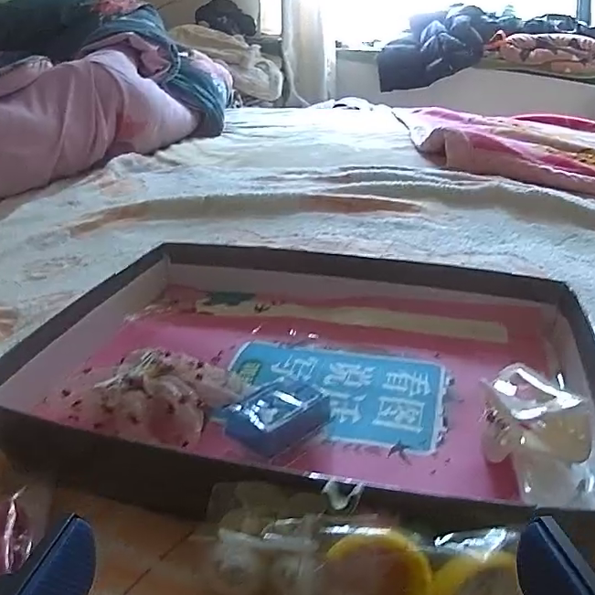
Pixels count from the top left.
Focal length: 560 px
Prompt: Reply with right or left: which side of the dark shallow box at x=63, y=444 is the small blue box at x=272, y=414 on in the image?
Response: right

Prompt: Is the small blue box at x=272, y=414 narrow enough relative to a 90 mm gripper opening? Write 1 for yes and 0 for no.
Response: 1

